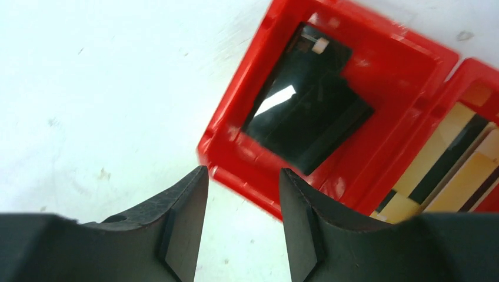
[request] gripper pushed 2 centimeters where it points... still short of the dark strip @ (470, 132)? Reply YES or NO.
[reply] YES
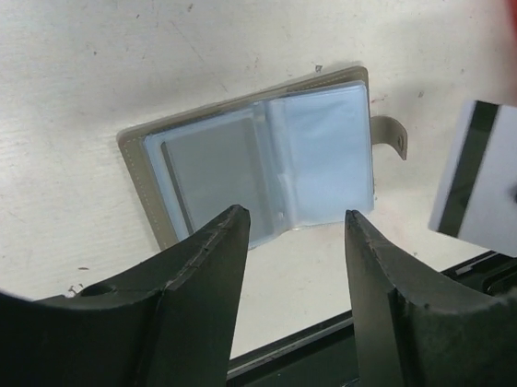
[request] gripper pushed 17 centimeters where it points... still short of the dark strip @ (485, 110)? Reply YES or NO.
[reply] NO
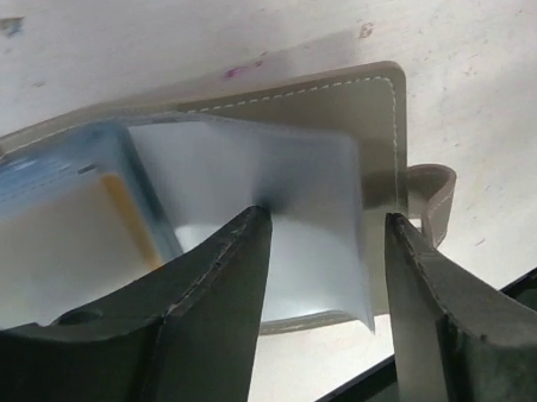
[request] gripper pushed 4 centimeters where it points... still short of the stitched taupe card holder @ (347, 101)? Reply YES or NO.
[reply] NO
